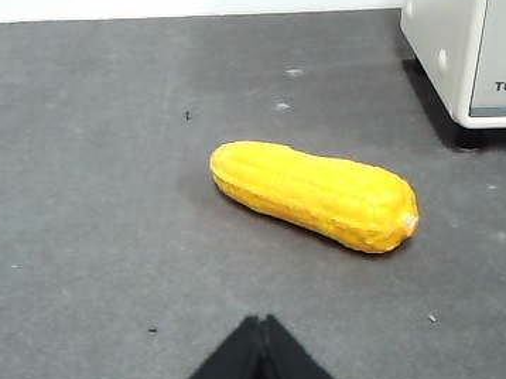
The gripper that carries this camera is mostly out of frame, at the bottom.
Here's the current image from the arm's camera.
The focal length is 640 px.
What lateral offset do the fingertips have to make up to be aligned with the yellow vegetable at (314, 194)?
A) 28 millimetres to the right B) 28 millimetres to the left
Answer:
A)
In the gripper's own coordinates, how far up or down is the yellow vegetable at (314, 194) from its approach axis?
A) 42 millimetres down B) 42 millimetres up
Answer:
A)
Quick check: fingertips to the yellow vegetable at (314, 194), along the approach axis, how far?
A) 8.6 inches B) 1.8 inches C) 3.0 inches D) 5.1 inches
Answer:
A)
